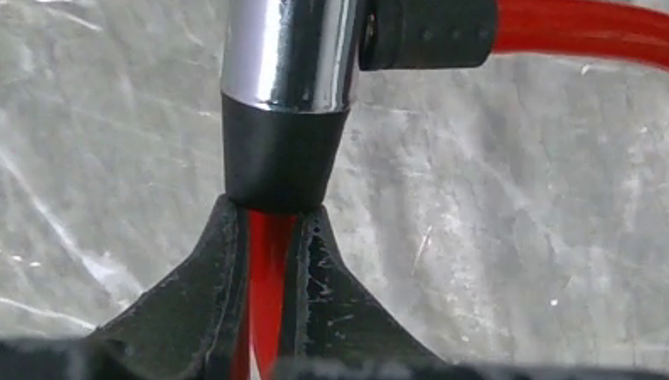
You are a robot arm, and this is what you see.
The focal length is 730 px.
Tell me how far into the scene the point at [373, 129] sits, measured from the camera.
Answer: 270 mm.
Tell me how far into the scene the point at [387, 297] sits, measured from the camera.
Answer: 286 mm.
Tell me how far into the scene the point at [207, 311] sits, measured from the camera.
Answer: 90 mm.
Tell me how far into the scene the point at [532, 29] sits, measured from the camera.
Answer: 132 mm.
Tell me how far into the scene the point at [93, 4] sits, measured from the camera.
Answer: 279 mm.
Tell me how far into the scene the point at [637, 362] sits, measured from the camera.
Answer: 273 mm.
